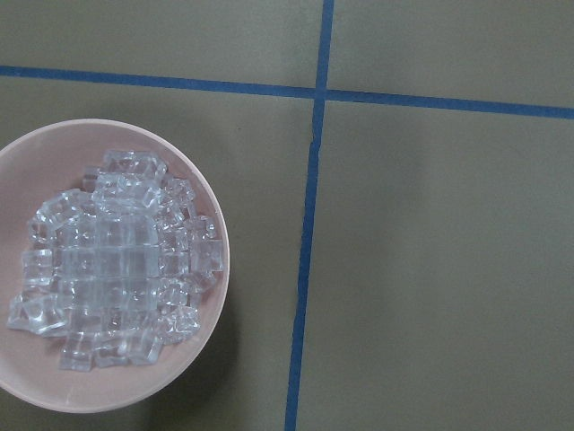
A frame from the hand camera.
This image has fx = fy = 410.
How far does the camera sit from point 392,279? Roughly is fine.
About 38cm.
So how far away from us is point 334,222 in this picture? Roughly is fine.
About 38cm.
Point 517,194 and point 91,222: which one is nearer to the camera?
Point 91,222.
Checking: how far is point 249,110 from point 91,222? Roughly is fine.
About 17cm.
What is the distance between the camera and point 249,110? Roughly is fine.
About 39cm.
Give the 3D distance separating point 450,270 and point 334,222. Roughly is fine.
About 11cm.
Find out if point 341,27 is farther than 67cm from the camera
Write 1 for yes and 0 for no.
0
